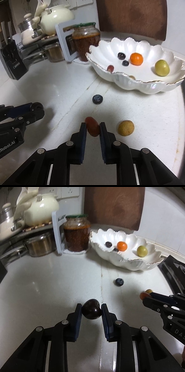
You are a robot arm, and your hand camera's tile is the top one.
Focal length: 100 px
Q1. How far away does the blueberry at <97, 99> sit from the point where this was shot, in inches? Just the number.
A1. 7.6

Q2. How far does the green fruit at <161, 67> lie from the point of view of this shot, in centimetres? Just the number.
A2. 19.8

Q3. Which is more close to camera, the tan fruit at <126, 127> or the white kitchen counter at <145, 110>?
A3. tan fruit

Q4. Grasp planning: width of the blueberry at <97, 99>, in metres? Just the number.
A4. 0.023

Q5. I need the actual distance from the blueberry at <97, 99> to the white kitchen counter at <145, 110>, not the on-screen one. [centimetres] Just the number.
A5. 10.2

